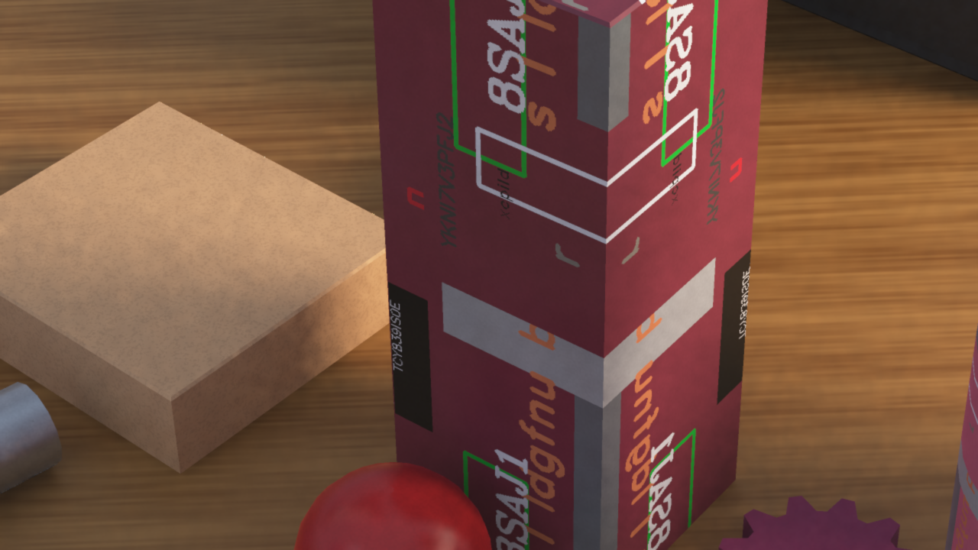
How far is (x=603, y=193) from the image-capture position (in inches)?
22.33

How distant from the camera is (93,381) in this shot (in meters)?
0.713

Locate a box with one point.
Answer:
(182, 283)

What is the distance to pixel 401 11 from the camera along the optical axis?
1.899 feet

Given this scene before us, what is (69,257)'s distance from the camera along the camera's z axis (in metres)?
0.739

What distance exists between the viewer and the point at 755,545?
66.3 centimetres

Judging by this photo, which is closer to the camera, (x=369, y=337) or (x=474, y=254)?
(x=474, y=254)

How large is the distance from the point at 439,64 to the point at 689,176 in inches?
2.76

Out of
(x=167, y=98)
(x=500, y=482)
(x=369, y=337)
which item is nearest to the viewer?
(x=500, y=482)

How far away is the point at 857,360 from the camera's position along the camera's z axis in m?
0.742

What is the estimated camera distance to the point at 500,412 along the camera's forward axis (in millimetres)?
636

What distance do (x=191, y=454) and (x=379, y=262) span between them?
85 millimetres

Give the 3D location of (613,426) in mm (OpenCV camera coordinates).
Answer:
(32, 39, 618)

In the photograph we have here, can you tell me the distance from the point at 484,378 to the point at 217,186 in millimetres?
169

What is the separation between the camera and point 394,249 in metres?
0.629

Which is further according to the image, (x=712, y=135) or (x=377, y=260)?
(x=377, y=260)

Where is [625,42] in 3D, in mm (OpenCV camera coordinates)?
(31, -53, 546)

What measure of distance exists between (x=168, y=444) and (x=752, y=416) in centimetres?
17.4
